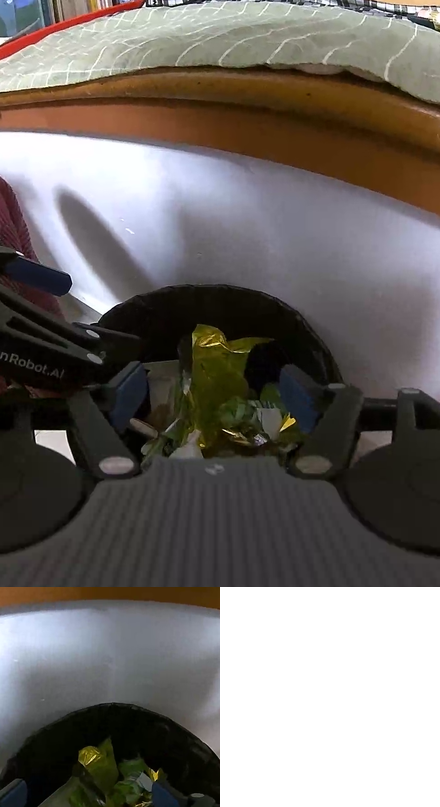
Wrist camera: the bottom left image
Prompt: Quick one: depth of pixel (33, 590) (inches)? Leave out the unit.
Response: 6.5

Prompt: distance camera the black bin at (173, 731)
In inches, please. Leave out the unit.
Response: 13.6

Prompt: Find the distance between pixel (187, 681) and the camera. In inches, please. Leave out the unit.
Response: 13.4

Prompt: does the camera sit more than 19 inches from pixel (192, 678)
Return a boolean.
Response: false

